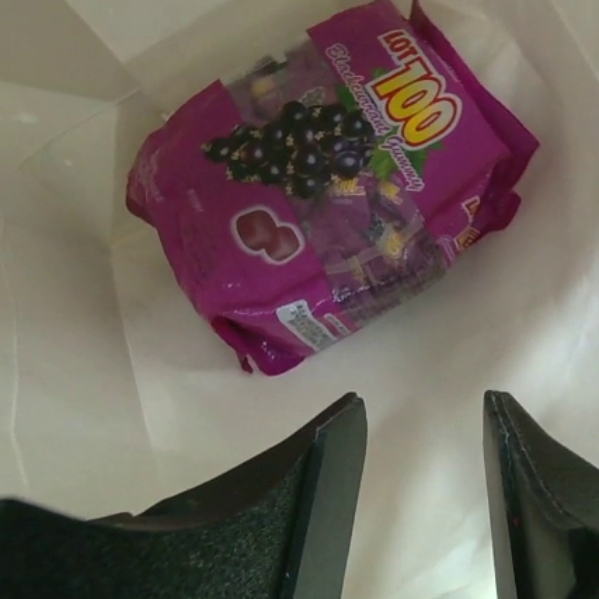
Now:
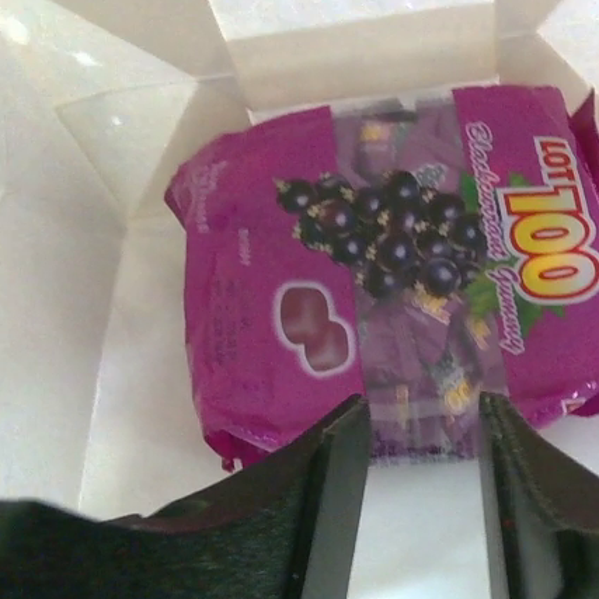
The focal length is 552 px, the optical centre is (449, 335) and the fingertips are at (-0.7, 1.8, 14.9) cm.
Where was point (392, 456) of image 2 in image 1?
[355, 296]
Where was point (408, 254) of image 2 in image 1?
[318, 159]
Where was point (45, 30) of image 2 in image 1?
out of view
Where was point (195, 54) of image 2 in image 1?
[105, 83]
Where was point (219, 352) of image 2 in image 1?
[202, 272]
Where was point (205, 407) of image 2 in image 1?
[205, 306]
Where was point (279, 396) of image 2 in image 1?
[258, 283]
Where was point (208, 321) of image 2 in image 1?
[187, 258]
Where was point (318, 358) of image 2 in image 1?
[278, 253]
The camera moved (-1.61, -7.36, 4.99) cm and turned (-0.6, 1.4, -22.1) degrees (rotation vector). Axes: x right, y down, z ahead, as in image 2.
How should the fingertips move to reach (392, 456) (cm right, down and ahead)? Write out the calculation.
In image 1: (355, 296)
Lens distortion: small
Without the rotation = (355, 296) rotated by (0.6, -1.4, 22.1) degrees = (364, 255)
Parallax in y = 255 - 456 = -201 px
Pixels from centre = 255 - 335 = -80 px
Depth = (focal length * move down - pixels from centre * move ahead) / parallax = (552 * (-7.36) - (-80) * 4.99) / (-201) = (-4062.72 - (-399.2)) / (-201) = -3663.52 / (-201) = 18.2 cm
Right of the camera = (x - centre x) * depth / focal length = (392 - 449) * 18.2 / 552 = -1.9 cm
Down from the camera = (y - centre y) * depth / focal length = (456 - 335) * 18.2 / 552 = 4.0 cm
Offset = (right, down, depth) - fingertips = (-1.9, 4.0, 18.2) - (-0.7, 1.8, 14.9) = (-1.2, 2.2, 3.3) cm
Is that point where the fingertips would close? no
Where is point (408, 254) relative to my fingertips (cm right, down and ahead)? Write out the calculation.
In image 1: (318, 159)
Lens distortion: small
Without the rotation = (318, 159) rotated by (0.6, -1.4, 22.1) degrees = (381, 113)
Parallax in y = 113 - 254 = -141 px
Pixels from centre = 113 - 335 = -222 px
Depth = (focal length * move down - pixels from centre * move ahead) / parallax = (552 * (-7.36) - (-222) * 4.99) / (-141) = (-4062.72 - (-1107.78)) / (-141) = -2954.94 / (-141) = 21.0 cm
Right of the camera = (x - centre x) * depth / focal length = (408 - 449) * 21.0 / 552 = -1.6 cm
Down from the camera = (y - centre y) * depth / focal length = (254 - 335) * 21.0 / 552 = -3.1 cm
Offset = (right, down, depth) - fingertips = (-1.6, -3.1, 21.0) - (-0.7, 1.8, 14.9) = (-0.9, -4.9, 6.1) cm
Is that point where the fingertips would close? no
